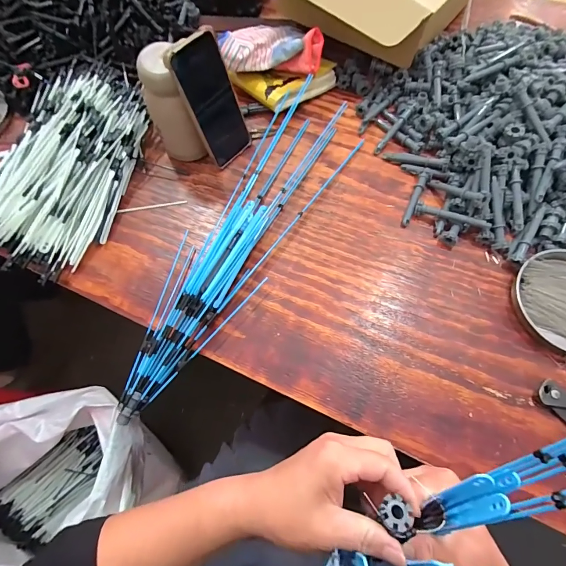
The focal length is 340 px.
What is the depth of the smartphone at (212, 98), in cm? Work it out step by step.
Edges: (183, 38), (238, 155)
Actual size parallel to the image plane: about 17.9 cm
Size in pixels = sqrt((238 - 183)^2 + (155 - 38)^2) = 129 px
Distance = focal length * actual size / size in pixels = 340 * 17.9 / 129 = 47.2 cm
